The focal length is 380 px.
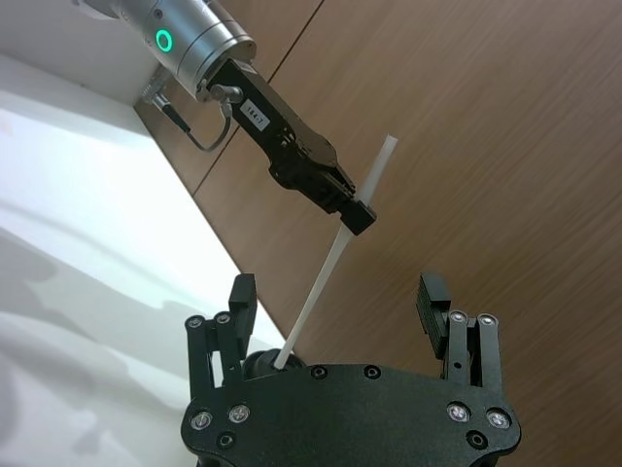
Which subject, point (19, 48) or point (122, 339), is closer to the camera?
point (122, 339)

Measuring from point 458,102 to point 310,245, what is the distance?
0.964 ft

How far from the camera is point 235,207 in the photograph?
2.380ft

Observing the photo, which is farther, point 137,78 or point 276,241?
point 137,78

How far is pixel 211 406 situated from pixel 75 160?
2.162ft

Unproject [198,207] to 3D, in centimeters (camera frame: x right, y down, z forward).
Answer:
(-23.7, -5.3, 79.3)

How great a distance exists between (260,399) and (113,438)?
299mm

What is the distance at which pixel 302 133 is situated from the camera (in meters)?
0.26

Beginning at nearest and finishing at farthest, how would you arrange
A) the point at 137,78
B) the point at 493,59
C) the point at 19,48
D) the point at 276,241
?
the point at 493,59 < the point at 276,241 < the point at 19,48 < the point at 137,78

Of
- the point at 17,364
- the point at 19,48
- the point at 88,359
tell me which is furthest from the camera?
the point at 19,48

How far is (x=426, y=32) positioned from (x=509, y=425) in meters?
0.55

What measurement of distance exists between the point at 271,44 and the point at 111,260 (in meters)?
0.49

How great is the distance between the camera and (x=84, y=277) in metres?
0.45

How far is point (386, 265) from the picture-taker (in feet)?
1.74

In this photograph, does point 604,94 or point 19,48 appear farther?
point 19,48

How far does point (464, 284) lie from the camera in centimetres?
46.6

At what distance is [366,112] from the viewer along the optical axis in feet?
1.90

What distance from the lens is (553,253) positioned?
16.39 inches

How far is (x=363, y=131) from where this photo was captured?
1.894 feet

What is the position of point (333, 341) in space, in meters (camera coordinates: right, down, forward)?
(0.031, 0.159, 0.559)

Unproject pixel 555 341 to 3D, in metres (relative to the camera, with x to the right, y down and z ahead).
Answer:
(0.259, 0.116, 0.404)

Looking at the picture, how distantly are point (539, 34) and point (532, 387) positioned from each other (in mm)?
405

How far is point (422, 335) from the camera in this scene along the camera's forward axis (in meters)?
0.49
